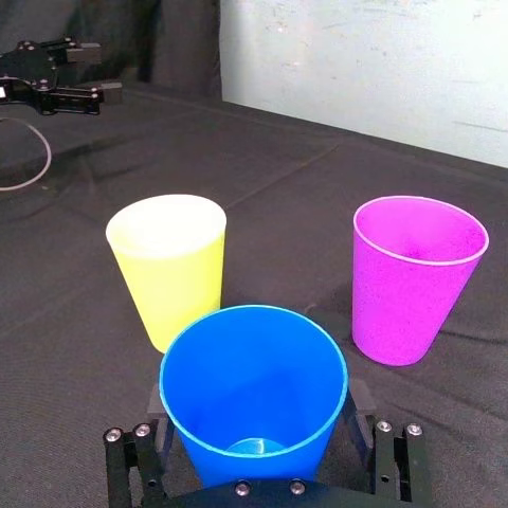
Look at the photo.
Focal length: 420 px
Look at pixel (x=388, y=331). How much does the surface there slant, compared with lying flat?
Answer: Around 83 deg
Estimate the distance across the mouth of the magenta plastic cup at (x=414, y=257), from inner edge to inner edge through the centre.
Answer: Around 61 mm
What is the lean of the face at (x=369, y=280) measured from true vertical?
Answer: Around 7 deg
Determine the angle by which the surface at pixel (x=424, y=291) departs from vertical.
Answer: Around 7 deg
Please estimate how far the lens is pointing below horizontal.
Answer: Around 36 deg
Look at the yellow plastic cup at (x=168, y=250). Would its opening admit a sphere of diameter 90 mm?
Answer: No
